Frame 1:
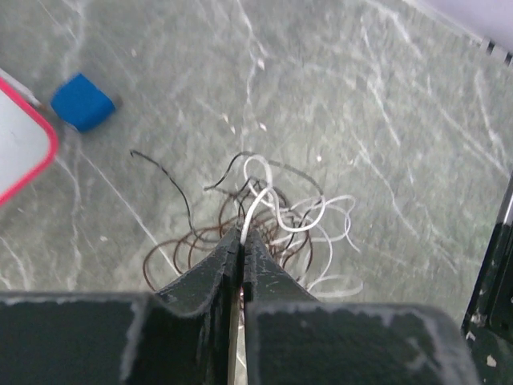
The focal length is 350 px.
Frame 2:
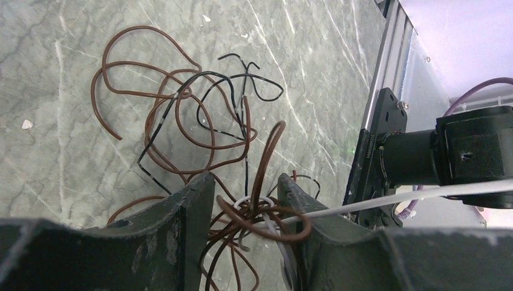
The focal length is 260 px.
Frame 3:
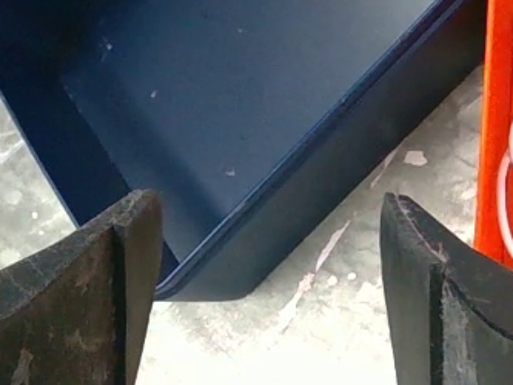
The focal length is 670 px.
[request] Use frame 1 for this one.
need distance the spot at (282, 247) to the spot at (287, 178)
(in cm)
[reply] around 7.0 centimetres
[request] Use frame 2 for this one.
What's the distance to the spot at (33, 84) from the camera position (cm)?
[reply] around 12.8 centimetres
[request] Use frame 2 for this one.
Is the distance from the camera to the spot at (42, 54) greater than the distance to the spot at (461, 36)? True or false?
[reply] false
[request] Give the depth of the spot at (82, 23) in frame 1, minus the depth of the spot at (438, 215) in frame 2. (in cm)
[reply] -8.4 centimetres
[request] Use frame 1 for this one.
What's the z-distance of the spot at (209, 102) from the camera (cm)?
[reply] around 35.9 centimetres
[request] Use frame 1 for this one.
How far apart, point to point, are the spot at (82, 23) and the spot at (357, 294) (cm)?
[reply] around 39.2 centimetres
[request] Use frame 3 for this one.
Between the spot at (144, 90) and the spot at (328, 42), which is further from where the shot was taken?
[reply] the spot at (144, 90)
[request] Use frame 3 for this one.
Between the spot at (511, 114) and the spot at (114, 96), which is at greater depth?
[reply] the spot at (114, 96)
